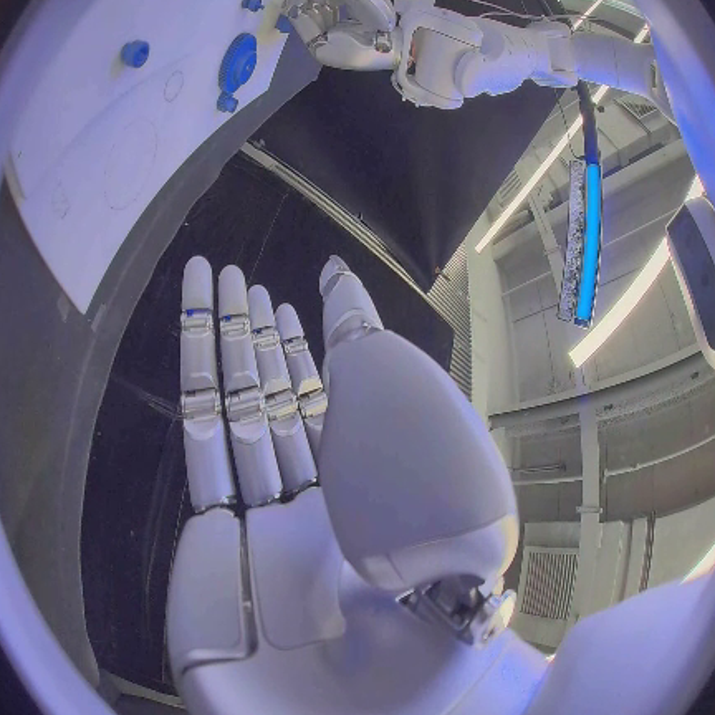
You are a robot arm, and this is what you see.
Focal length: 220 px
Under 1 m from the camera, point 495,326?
no
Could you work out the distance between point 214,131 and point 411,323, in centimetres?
roughly 114.1 cm
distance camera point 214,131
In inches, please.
roughly 8.0 in
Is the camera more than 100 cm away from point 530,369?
yes
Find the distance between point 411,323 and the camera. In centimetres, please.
roughly 122.8 cm
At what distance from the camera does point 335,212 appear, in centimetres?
roughly 116.7 cm
